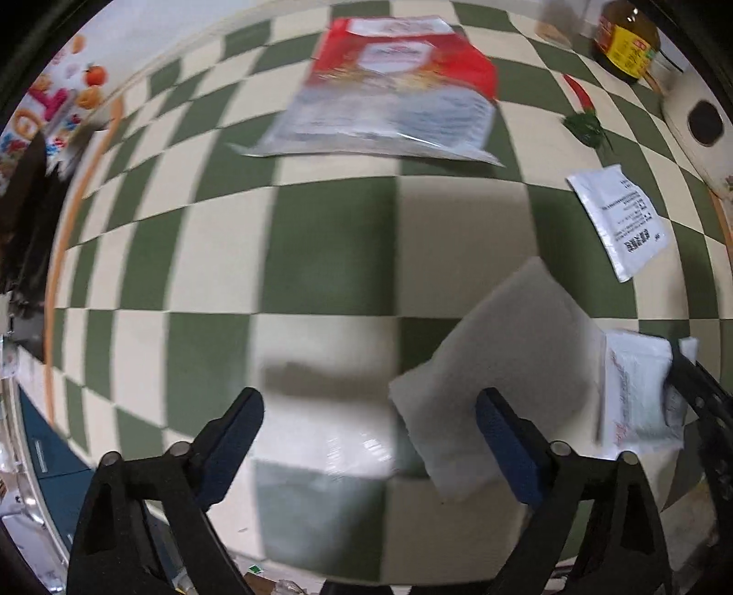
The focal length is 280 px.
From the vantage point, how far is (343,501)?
0.379ft

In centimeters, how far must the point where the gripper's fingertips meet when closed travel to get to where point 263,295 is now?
7.0

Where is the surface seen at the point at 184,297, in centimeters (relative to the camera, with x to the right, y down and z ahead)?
(-11.4, -0.8, 14.6)

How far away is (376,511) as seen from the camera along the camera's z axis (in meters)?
0.113

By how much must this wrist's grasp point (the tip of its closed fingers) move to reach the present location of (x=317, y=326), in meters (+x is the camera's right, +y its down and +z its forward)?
(-0.025, -0.028, 0.001)

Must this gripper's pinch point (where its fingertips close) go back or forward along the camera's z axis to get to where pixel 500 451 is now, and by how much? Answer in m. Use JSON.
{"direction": "back", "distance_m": 0.049}

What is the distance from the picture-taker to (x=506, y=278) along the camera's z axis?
0.124 metres

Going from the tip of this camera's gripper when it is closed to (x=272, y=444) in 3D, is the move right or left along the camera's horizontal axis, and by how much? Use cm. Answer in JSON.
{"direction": "left", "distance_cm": 4.9}

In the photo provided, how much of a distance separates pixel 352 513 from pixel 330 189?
0.171 meters

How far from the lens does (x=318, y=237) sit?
0.140 meters

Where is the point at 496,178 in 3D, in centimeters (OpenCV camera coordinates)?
(7.1, -7.4, 13.3)

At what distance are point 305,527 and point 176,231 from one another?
8.01 inches

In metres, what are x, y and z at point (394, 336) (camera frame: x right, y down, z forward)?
(0.011, 0.011, 0.126)

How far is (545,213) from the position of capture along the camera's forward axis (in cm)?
12.7

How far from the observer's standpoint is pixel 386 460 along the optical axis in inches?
4.60

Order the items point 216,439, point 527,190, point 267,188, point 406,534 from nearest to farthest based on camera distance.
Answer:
point 216,439 < point 406,534 < point 527,190 < point 267,188

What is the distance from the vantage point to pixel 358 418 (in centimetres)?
12.2

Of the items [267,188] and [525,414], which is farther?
[267,188]

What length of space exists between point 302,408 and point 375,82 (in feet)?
0.703

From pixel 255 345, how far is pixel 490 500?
14.3 centimetres

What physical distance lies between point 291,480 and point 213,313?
10.0cm

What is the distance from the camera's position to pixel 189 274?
0.487 feet

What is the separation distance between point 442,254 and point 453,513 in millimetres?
129

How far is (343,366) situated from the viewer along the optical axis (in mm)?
127

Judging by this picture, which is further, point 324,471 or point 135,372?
point 135,372

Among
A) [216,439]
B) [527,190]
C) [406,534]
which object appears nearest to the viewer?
[216,439]

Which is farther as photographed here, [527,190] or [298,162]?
[298,162]
